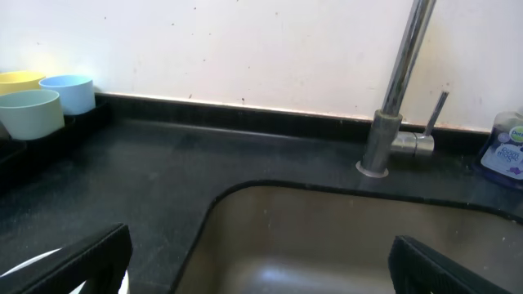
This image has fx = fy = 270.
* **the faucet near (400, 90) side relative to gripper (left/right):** right
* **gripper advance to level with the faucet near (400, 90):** 29 cm
